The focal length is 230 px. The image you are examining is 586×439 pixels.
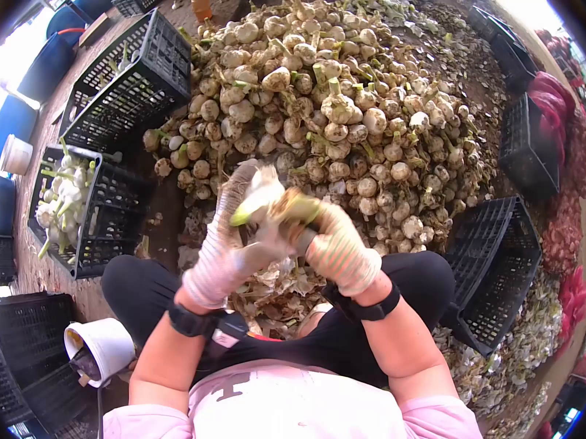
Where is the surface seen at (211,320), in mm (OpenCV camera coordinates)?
(-96, 120, 234)

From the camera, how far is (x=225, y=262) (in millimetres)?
209

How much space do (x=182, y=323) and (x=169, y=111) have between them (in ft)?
1.89

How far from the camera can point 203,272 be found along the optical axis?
0.22 m

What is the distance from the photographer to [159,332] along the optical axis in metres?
0.21

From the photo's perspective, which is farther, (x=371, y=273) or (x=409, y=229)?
(x=409, y=229)

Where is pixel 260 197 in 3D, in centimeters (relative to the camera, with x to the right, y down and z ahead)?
(-3.5, -2.4, 24.1)

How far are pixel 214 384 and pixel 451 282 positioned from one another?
1.193ft

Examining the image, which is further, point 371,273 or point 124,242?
point 124,242

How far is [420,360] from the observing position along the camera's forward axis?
21.7cm

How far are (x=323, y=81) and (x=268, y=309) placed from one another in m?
0.61

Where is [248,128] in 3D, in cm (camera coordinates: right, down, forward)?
(-11.3, -23.4, 54.1)

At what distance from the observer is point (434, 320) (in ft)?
0.93

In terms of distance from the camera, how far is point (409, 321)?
0.23m

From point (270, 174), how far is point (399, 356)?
0.28m

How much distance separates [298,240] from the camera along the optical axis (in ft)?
0.77

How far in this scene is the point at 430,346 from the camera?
0.22m

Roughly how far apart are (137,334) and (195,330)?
7.19 inches

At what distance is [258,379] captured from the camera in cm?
21.1

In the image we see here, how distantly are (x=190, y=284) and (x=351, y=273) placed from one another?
0.17 meters
